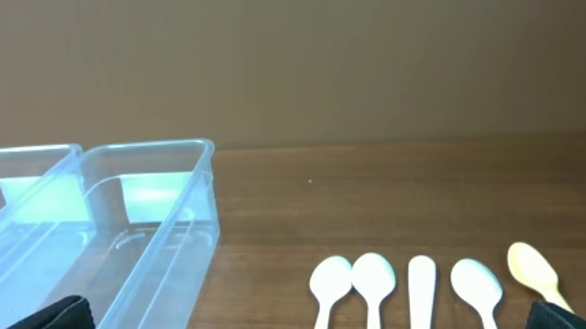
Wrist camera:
- To shift a digital zoom from framing the yellow spoon @ <533, 270> to framing the white spoon @ <372, 269>, which horizontal direction must the view pan in the image, right or left?
- Left.
- Which would a vertical shutter slit moving right-to-left across the frame expose last, the yellow spoon @ <533, 270> or the white spoon @ <372, 269>?
- The white spoon.
